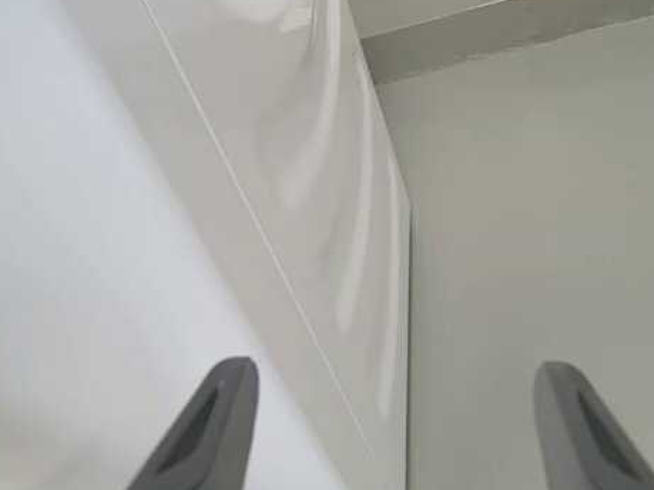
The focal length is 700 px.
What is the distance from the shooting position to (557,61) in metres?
0.822

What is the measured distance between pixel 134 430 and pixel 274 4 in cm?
23.1

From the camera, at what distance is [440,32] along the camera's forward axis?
856 mm

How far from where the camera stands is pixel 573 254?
22.72 inches

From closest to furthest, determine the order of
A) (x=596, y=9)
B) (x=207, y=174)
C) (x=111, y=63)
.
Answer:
(x=111, y=63) < (x=207, y=174) < (x=596, y=9)

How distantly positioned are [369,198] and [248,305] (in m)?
0.253

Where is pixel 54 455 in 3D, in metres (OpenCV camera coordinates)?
(-0.131, 0.103, 0.343)

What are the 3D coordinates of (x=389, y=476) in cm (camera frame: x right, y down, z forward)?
(3.9, 14.1, 41.7)

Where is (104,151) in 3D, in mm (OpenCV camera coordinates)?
(-70, -29, 227)

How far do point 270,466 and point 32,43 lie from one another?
0.707ft

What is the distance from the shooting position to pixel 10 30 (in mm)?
205

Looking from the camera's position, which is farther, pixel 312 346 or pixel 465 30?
pixel 465 30

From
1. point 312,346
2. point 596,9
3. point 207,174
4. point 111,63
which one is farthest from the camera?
point 596,9

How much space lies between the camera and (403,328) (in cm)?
53.6

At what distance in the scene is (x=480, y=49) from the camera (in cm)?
86.1

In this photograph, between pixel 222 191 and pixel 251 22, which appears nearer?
pixel 222 191

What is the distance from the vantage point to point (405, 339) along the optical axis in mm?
540

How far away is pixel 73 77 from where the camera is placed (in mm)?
212

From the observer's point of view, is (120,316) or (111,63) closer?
(111,63)

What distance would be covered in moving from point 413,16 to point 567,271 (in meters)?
0.443

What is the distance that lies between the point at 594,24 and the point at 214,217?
0.727m

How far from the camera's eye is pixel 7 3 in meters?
0.200

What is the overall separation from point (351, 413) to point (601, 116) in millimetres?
498
